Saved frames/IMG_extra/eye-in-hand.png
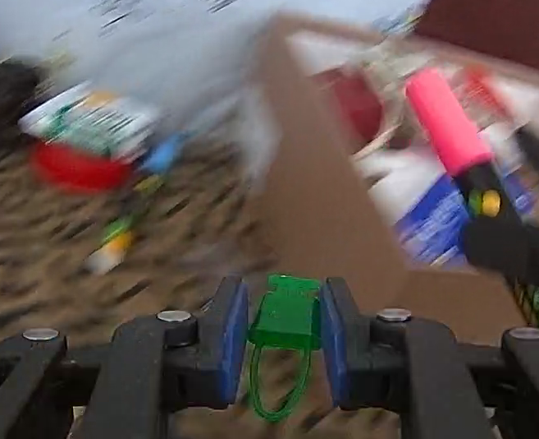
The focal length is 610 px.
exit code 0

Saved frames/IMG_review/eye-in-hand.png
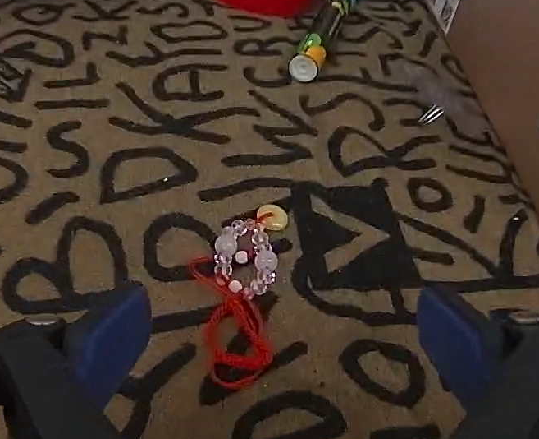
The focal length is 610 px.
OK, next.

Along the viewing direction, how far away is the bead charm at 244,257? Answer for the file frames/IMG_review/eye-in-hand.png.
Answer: 216 millimeters.
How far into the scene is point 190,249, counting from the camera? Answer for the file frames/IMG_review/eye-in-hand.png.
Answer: 217 millimeters.
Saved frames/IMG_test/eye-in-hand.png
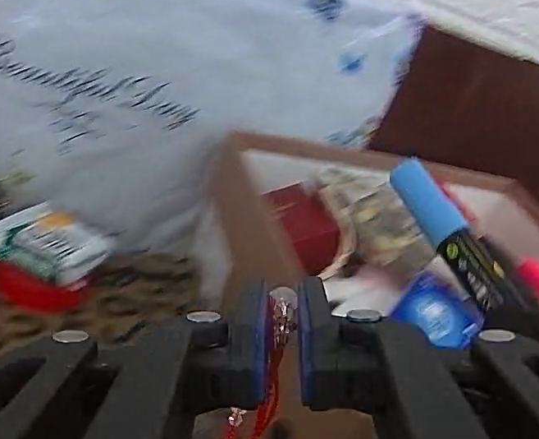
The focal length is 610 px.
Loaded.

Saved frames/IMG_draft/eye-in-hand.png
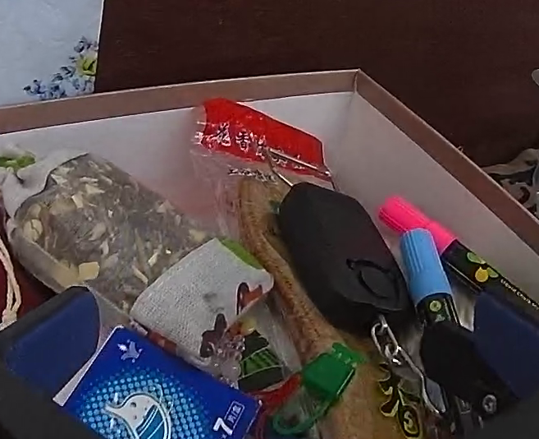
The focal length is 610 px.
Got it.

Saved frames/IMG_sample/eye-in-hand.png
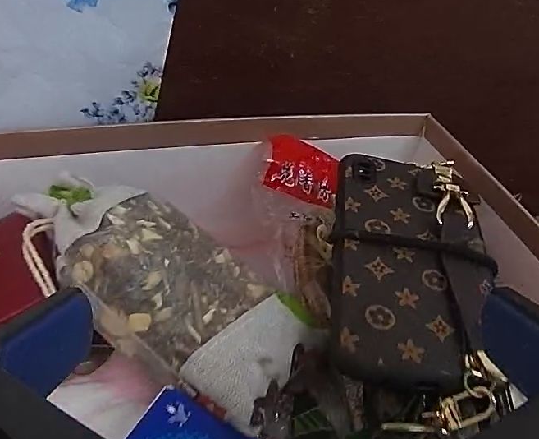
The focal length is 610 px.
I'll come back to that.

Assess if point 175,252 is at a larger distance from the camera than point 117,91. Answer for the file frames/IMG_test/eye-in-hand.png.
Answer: Yes.
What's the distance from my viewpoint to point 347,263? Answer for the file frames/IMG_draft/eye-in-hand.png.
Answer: 268 millimeters.
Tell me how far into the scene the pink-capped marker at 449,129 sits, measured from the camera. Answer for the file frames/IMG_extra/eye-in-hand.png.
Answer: 203 millimeters.
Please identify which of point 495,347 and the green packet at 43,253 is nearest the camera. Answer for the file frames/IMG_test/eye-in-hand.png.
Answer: Point 495,347.
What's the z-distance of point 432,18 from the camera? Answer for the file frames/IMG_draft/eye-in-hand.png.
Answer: 418 millimeters.
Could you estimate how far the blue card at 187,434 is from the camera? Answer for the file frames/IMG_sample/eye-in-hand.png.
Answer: 185 millimeters.
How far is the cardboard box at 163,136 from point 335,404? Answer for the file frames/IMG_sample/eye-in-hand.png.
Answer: 161 millimeters.
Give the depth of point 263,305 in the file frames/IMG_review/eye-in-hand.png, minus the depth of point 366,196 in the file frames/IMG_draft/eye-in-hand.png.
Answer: -186 millimeters.
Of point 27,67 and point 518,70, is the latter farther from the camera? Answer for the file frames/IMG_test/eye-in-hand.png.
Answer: Yes.
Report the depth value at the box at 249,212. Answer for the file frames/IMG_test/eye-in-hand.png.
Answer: 394 millimeters.
